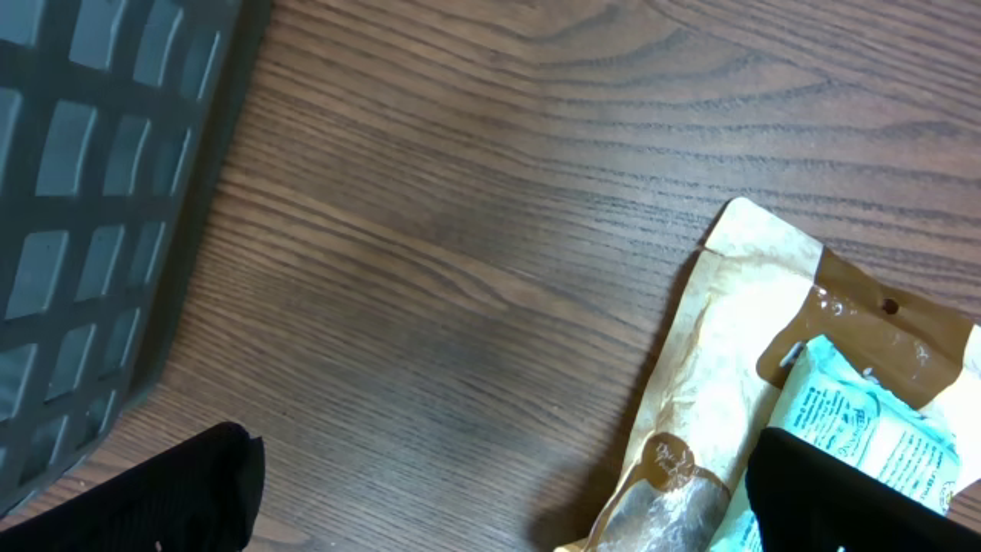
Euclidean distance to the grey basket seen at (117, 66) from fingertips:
6 inches
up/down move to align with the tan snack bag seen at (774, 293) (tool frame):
down 1 inch
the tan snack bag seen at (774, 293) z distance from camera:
8 inches
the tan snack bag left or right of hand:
right
